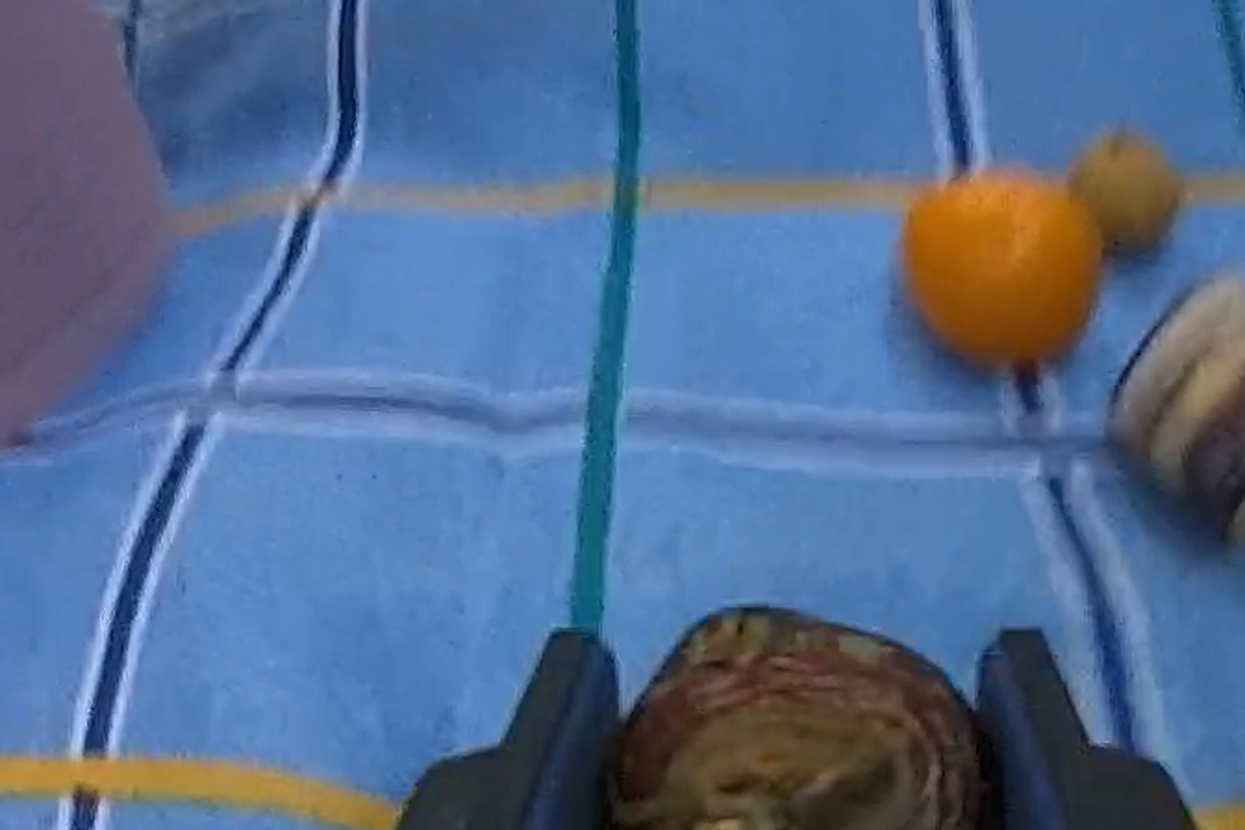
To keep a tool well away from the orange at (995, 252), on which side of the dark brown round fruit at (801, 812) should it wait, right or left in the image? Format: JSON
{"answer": "left"}
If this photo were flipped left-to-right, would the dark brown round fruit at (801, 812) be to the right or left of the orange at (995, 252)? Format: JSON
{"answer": "right"}
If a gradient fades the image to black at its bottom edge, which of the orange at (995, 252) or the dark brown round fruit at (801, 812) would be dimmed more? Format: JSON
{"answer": "the dark brown round fruit"}
